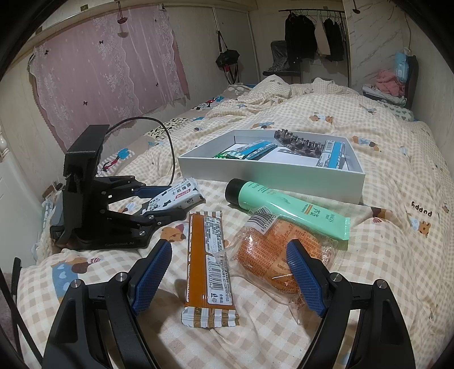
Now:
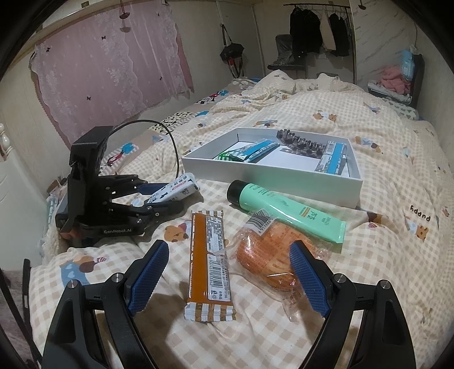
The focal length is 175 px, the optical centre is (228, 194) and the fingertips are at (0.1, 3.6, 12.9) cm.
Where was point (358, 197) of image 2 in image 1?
[360, 193]
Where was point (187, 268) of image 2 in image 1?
[185, 269]
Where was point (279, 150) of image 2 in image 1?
[277, 151]
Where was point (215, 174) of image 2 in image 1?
[212, 172]
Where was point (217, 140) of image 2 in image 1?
[214, 141]
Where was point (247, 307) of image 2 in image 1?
[252, 310]
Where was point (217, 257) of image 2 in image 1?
[216, 259]
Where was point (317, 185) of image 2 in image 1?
[318, 180]
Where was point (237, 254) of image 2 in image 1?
[238, 255]
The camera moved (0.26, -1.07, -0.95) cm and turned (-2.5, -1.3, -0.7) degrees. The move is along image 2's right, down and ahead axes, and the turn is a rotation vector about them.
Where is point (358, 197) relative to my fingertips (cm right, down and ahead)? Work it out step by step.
In image 1: (360, 193)
Lens distortion: too large to triangulate
Depth by eye ~ 16.0 cm
Right of the camera ~ 14.8 cm
Down from the camera ~ 0.4 cm
Offset = (right, down, depth) - fingertips = (14.8, 0.4, 16.0) - (0.1, 3.6, 12.9) = (14.7, -3.2, 3.1) cm
Between the fingers? no
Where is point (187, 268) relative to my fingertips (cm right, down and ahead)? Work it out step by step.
In image 1: (185, 269)
Lens distortion: small
With the camera's turn undone = (185, 269) rotated by (2.5, 1.3, 0.7) degrees = (189, 259)
Disparity in y = 259 - 268 = -9 px, too small to triangulate
Depth by eye ~ 15.2 cm
Right of the camera ~ -3.9 cm
Down from the camera ~ 6.9 cm
Offset = (right, down, depth) - fingertips = (-3.9, 6.9, 15.2) - (0.1, 3.6, 12.9) = (-4.0, 3.3, 2.3) cm
Between the fingers? no
